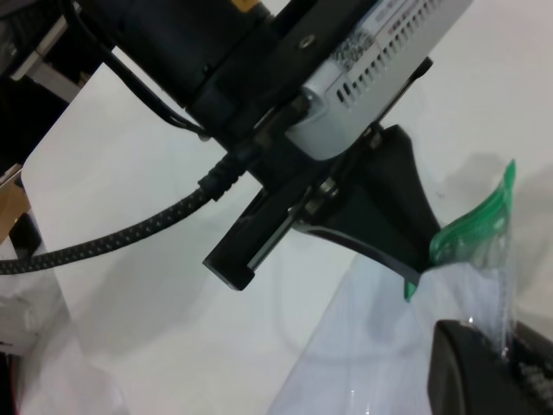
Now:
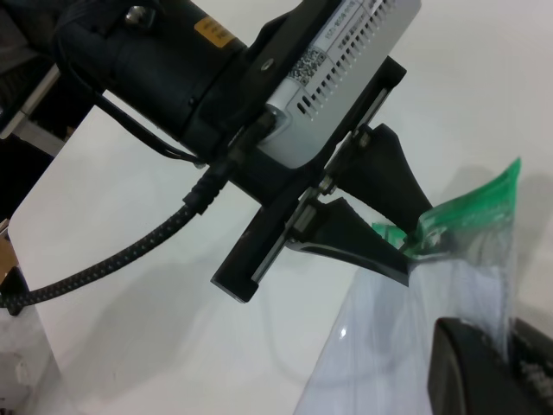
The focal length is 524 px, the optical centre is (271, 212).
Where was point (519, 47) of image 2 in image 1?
out of view
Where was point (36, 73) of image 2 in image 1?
[52, 13]
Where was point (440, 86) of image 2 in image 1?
[501, 42]
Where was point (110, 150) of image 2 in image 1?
[128, 97]
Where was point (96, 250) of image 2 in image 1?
[111, 201]
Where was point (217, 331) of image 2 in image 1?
[238, 294]
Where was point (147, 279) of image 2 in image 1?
[165, 235]
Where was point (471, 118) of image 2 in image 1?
[535, 81]
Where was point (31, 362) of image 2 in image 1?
[39, 309]
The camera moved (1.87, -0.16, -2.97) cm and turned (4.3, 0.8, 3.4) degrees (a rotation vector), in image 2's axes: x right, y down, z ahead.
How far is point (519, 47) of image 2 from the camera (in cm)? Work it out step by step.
Same point in image 1: out of view, so can't triangulate
Estimated depth ≈ 39.4 cm
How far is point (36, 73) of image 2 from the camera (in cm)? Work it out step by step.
Same point in image 1: (52, 13)
Lens distortion: small
With the camera's turn undone = (52, 13) rotated by (-4.3, -0.8, -3.4) degrees = (39, 69)
Parallax in y = 69 - 73 = -4 px, too small to triangulate
Estimated depth ≈ 112.2 cm
